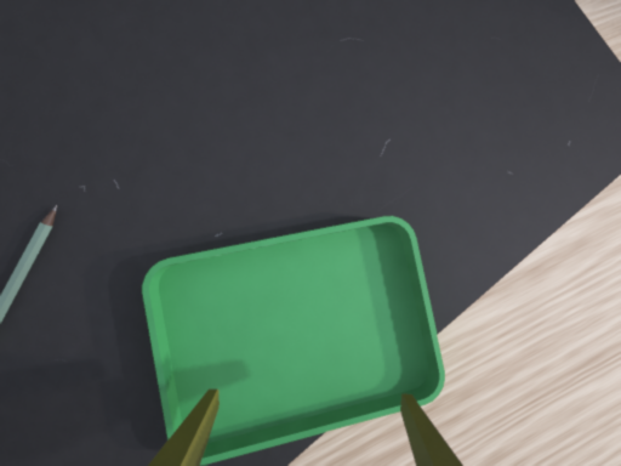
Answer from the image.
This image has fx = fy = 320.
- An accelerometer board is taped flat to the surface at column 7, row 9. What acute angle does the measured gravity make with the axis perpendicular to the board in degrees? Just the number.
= 0
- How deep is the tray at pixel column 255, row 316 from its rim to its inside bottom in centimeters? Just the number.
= 1.5
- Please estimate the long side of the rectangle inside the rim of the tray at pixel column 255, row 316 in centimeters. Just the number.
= 16.6
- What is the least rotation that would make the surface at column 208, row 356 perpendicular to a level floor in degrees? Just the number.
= 90
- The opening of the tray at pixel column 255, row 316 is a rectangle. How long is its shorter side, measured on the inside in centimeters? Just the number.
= 11.5
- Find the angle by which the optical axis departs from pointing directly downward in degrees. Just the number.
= 7
